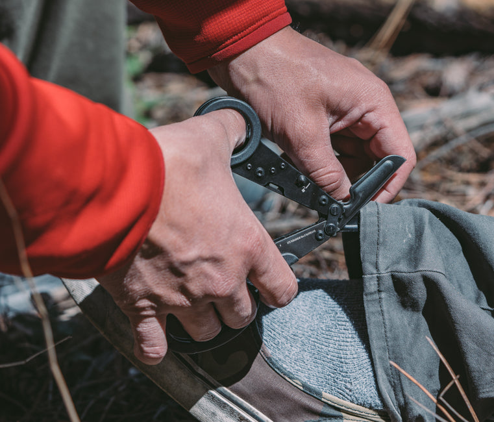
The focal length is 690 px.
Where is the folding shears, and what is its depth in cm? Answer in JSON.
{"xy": [295, 190], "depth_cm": 34.3}
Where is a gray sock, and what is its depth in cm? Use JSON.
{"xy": [324, 341], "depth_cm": 35.8}
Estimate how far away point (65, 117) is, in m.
0.258
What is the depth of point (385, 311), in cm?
33.7
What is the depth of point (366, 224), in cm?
34.1
